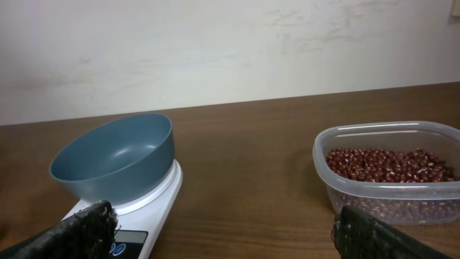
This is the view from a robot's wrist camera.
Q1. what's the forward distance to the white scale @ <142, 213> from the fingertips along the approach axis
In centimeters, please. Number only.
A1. 16.3

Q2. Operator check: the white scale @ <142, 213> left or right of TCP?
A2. left

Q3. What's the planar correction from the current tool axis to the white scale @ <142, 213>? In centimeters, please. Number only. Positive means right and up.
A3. [-11.5, -16.0]

